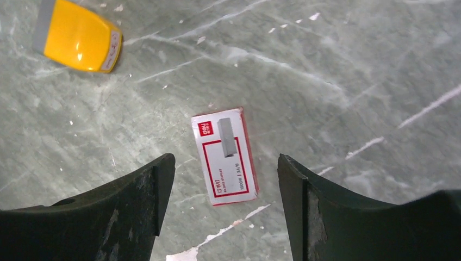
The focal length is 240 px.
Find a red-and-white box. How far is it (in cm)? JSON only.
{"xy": [219, 128], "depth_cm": 17.0}
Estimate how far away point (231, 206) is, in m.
0.196
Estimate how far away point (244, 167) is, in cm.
17.4
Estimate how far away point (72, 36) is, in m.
0.162
